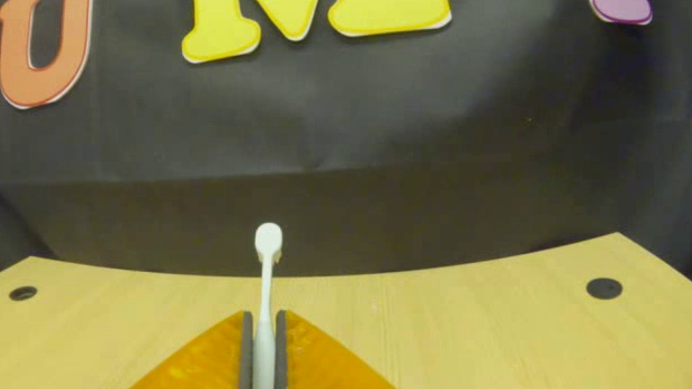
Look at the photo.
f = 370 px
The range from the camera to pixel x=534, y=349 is 29.1 centimeters.
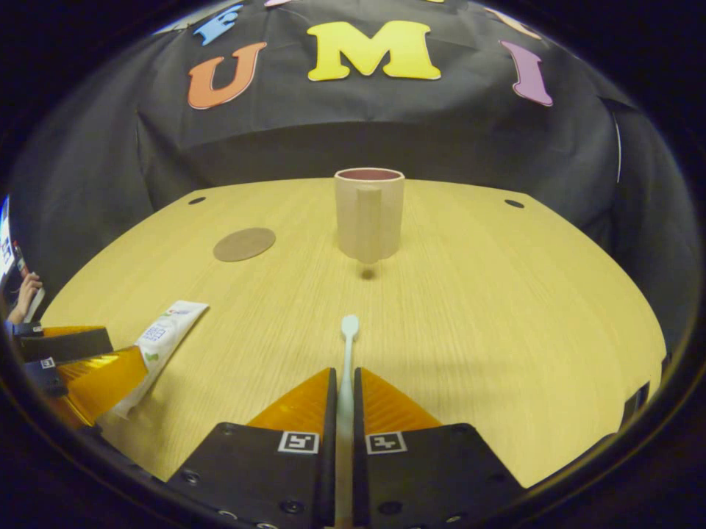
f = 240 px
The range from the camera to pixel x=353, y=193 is 21.9 centimeters.
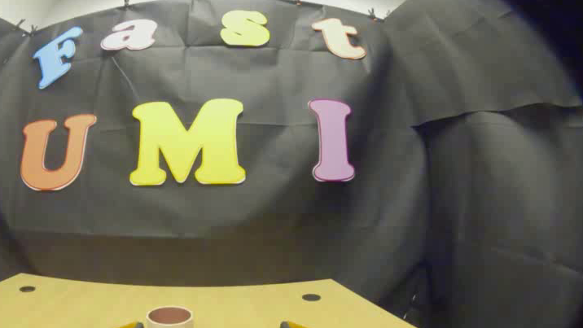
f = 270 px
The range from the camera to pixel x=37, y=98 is 63.3 centimeters.
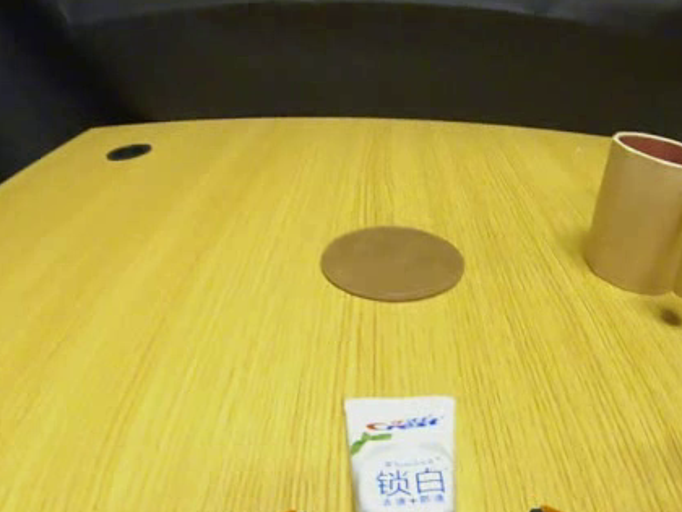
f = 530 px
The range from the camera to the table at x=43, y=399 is 21.4 centimeters.
